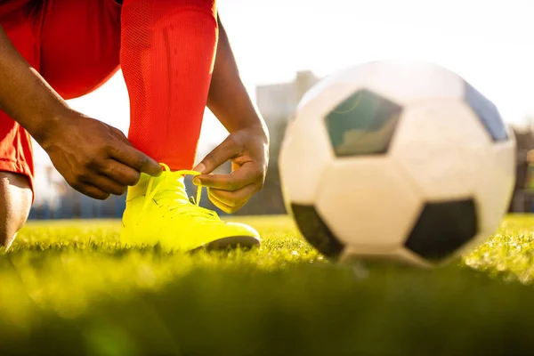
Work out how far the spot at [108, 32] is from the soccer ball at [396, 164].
22.6 inches.
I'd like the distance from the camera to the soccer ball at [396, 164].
30.8 inches.
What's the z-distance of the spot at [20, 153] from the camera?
44.4 inches.
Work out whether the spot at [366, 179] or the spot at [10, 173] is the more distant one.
The spot at [10, 173].
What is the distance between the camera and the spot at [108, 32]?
46.2 inches.
